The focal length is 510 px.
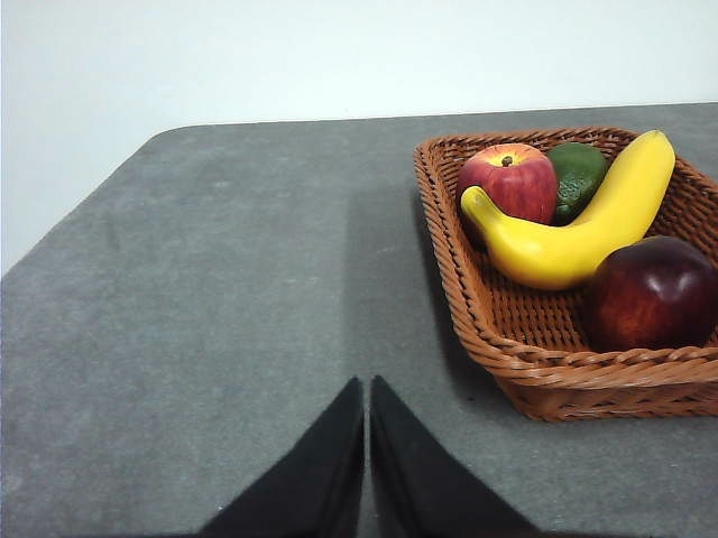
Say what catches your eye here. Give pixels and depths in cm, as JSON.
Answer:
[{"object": "red apple", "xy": [507, 181], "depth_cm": 33.3}, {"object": "yellow banana", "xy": [572, 230], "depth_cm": 31.2}, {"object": "green fruit", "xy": [578, 173], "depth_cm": 37.5}]

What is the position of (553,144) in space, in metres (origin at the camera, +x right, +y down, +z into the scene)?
(0.155, -0.105, 0.426)

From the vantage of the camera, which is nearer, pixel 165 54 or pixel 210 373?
pixel 210 373

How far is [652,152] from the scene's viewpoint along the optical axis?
1.168ft

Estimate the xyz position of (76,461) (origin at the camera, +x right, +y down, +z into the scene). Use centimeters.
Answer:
(-13.9, 9.2, 24.5)

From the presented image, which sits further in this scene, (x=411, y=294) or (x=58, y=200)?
(x=58, y=200)

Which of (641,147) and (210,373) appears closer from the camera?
(210,373)

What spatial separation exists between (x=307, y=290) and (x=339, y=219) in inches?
4.30

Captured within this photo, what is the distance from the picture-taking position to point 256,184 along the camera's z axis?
20.47 inches

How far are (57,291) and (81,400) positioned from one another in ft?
0.406

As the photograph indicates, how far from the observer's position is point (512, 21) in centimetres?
63.4

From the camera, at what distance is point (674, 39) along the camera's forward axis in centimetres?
65.3

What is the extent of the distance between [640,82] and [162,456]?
72.1 centimetres

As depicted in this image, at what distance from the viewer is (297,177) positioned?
53.1 cm

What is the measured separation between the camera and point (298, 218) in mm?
452

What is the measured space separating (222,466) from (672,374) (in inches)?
7.80

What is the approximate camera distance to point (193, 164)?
1.895 feet

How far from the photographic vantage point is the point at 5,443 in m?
0.255
